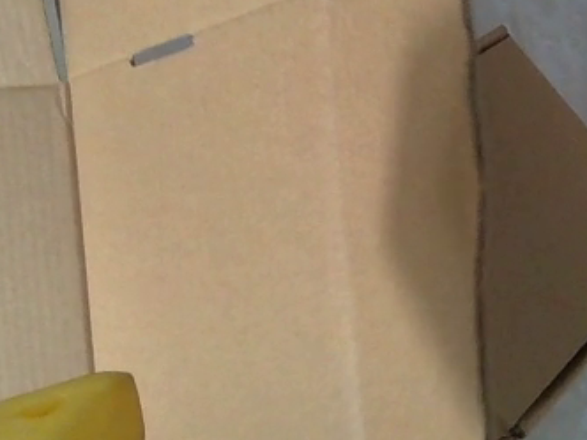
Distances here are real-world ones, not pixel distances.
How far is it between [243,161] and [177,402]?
82 millimetres

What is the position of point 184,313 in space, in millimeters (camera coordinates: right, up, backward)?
(-30, -26, -203)

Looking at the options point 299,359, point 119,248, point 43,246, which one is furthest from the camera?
point 43,246

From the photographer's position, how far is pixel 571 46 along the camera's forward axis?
0.452 meters

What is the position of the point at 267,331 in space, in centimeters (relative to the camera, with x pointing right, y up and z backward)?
(-0.6, -2.6, -16.9)

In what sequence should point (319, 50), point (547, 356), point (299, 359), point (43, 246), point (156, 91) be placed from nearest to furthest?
point (319, 50)
point (299, 359)
point (156, 91)
point (43, 246)
point (547, 356)

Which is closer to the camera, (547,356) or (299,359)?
(299,359)

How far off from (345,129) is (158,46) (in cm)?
8.1

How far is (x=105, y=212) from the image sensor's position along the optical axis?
243 millimetres

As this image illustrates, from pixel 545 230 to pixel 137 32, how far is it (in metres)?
0.217

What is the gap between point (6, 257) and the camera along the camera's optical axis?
261 millimetres

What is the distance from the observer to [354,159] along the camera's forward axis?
0.442 feet

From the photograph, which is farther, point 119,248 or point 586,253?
point 586,253

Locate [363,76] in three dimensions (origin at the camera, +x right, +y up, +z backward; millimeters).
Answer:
(13, 27, -129)

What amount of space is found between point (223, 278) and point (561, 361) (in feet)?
0.619

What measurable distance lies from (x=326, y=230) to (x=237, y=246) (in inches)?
1.41

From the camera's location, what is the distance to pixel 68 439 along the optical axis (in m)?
0.080

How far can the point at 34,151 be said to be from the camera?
0.843 feet

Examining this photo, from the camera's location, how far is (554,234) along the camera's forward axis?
32.9cm

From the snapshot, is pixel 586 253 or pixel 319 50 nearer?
pixel 319 50

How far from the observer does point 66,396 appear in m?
0.089

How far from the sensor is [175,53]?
0.616 ft

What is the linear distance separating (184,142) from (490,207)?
0.181 meters
